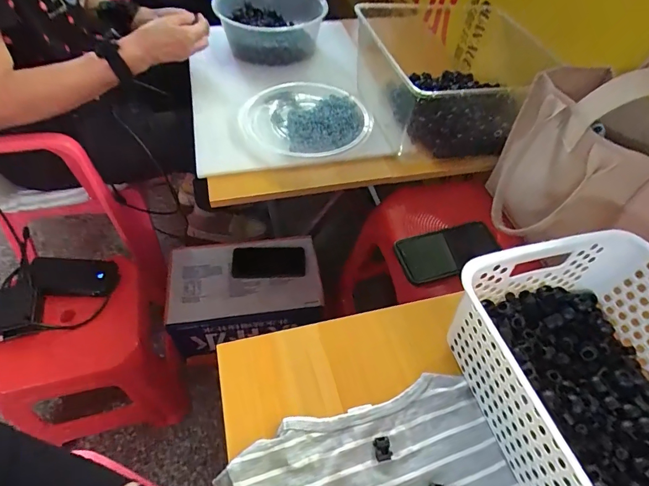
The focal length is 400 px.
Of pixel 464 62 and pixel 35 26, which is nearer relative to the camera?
pixel 35 26

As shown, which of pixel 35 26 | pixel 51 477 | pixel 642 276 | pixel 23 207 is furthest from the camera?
pixel 23 207

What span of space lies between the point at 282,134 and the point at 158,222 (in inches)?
25.34

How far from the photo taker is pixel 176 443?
85.7 centimetres

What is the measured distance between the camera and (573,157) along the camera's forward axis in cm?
50.1

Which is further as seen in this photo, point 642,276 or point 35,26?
point 35,26

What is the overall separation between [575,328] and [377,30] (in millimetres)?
999

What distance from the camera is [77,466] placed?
0.31 m

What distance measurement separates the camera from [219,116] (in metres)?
0.87

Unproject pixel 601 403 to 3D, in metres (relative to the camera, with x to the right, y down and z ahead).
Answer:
(0.253, 0.147, 0.363)

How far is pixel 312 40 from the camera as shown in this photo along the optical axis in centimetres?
89.1

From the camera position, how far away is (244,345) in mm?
432

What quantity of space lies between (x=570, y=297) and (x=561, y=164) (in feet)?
0.63

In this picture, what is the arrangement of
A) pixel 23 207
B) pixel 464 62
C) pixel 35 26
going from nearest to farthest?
1. pixel 35 26
2. pixel 23 207
3. pixel 464 62

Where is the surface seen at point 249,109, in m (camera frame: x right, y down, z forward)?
(-0.142, -0.255, 0.756)

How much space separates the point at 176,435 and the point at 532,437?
78.3 centimetres

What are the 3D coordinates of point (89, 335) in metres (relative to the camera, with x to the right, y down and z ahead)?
(-0.410, 0.162, 0.695)

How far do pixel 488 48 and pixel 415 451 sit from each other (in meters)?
0.81

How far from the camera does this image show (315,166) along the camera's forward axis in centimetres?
66.9

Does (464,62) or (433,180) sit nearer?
(433,180)

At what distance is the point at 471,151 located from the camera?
0.70m

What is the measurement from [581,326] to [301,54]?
0.75 meters

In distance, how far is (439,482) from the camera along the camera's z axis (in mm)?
351
